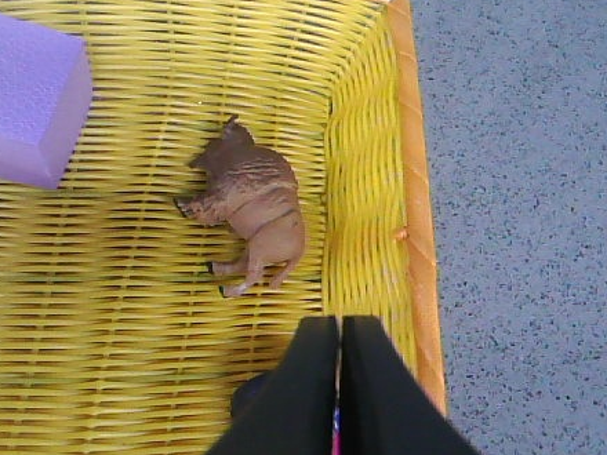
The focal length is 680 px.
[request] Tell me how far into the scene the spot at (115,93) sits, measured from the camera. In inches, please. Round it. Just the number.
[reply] 15
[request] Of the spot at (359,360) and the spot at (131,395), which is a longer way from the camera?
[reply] spot at (131,395)
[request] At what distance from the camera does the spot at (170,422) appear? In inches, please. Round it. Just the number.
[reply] 13
